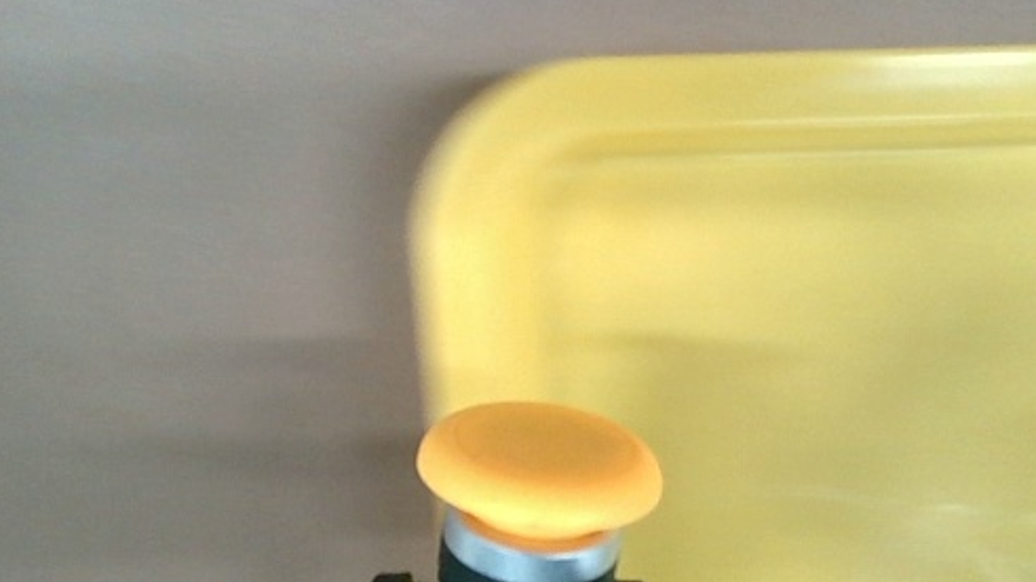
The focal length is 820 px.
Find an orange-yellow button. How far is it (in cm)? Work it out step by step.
Pixel: (547, 473)
Edge pixels: (418, 472), (659, 472)
Size in the image = 659 − 418 = 241 px
Real size ≈ 4.0 cm
Distance = focal length × real size / size in the image = 820 × 4.0 / 241 = 13.6 cm
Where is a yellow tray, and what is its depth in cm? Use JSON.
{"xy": [904, 304], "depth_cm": 20.7}
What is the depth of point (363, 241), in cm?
19.3
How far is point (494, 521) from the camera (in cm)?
12.8
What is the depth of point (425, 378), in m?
0.21
